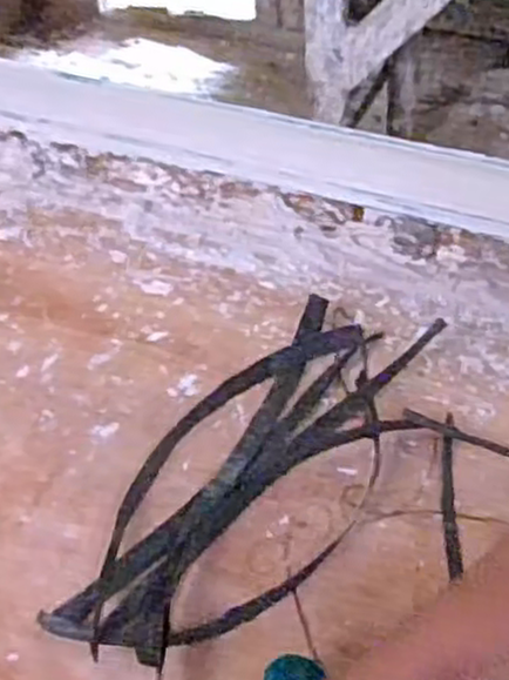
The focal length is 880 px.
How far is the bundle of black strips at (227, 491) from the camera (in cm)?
57.0
